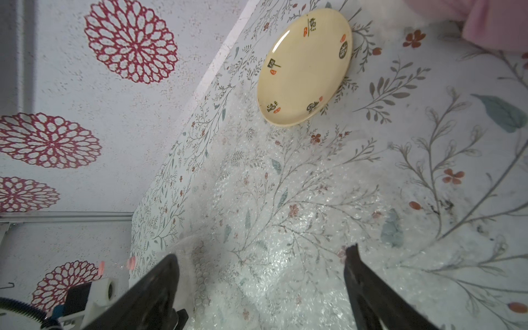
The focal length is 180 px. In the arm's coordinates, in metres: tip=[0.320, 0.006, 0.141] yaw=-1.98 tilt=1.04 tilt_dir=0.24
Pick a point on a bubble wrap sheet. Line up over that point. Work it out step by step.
Bubble wrap sheet: pixel (266, 196)
Where the gripper would land: (356, 246)
Offset right in the image ≈ -0.121 m
Offset up in the image ≈ 0.055 m
Image right, in the arm's axes = (cos(yaw), sin(yaw)) = (cos(-1.98), sin(-1.98)) = (-0.398, -0.917)
Image up, in the arm's axes = (-sin(yaw), cos(yaw)) = (0.917, -0.398)
Move = offset right × image right + offset up × image up = -0.121 × (-0.398, -0.917) + 0.055 × (0.917, -0.398) = (0.099, 0.089) m
New position = tip + move = (0.320, 0.006) + (0.099, 0.089) = (0.419, 0.095) m
Length of the move = √(0.099² + 0.089²) = 0.133 m
Lined up before moving (within 0.02 m)? 0.133 ≥ 0.02, so no
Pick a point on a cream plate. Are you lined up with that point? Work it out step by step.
Cream plate: pixel (307, 61)
Where the gripper would land: (356, 246)
Offset right in the image ≈ -0.036 m
Offset up in the image ≈ 0.231 m
Image right, in the arm's axes = (cos(yaw), sin(yaw)) = (cos(-1.98), sin(-1.98)) = (-0.398, -0.917)
Image up, in the arm's axes = (-sin(yaw), cos(yaw)) = (0.917, -0.398)
Move = offset right × image right + offset up × image up = -0.036 × (-0.398, -0.917) + 0.231 × (0.917, -0.398) = (0.226, -0.059) m
New position = tip + move = (0.320, 0.006) + (0.226, -0.059) = (0.546, -0.053) m
Length of the move = √(0.226² + (-0.059)²) = 0.234 m
Lined up (within 0.02 m)? 0.234 ≥ 0.02, so no
